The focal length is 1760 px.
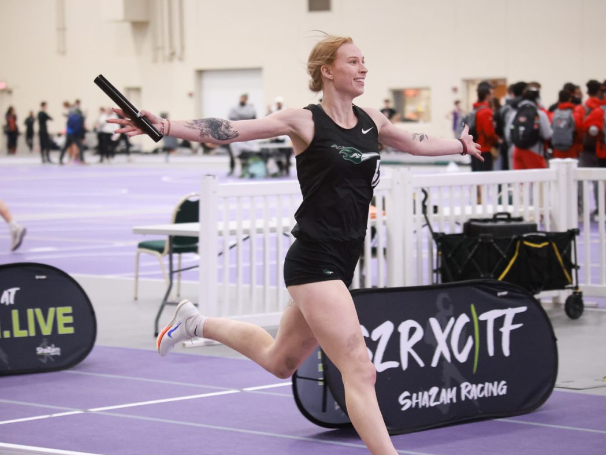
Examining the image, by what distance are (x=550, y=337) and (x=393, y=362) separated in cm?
113

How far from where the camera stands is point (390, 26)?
60.2 m

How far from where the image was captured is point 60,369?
1111 centimetres

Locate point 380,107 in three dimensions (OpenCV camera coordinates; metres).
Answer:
(2.77, -4.24, 62.45)

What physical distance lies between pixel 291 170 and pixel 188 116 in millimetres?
26179

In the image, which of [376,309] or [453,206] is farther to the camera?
[453,206]

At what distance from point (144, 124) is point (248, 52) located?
60748 mm

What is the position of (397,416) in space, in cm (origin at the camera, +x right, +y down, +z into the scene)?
(46, 91, 847)

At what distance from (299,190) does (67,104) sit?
48.1 m

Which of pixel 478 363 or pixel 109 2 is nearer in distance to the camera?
pixel 478 363

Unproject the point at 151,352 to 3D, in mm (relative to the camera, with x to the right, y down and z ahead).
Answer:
(-1039, 853, 12041)

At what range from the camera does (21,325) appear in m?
10.9

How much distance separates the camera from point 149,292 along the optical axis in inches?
642

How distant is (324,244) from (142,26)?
213 feet

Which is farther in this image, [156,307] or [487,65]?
[487,65]

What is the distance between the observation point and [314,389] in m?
8.67

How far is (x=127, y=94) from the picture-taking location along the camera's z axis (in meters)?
72.8

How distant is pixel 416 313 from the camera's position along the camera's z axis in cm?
883

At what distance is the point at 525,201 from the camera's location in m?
14.5

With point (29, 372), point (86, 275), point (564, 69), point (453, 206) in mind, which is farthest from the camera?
point (564, 69)

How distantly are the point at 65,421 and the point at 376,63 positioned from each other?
52.8 m

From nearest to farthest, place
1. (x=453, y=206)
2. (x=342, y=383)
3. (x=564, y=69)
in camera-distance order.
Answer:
(x=342, y=383), (x=453, y=206), (x=564, y=69)

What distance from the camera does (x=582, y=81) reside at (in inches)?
2114
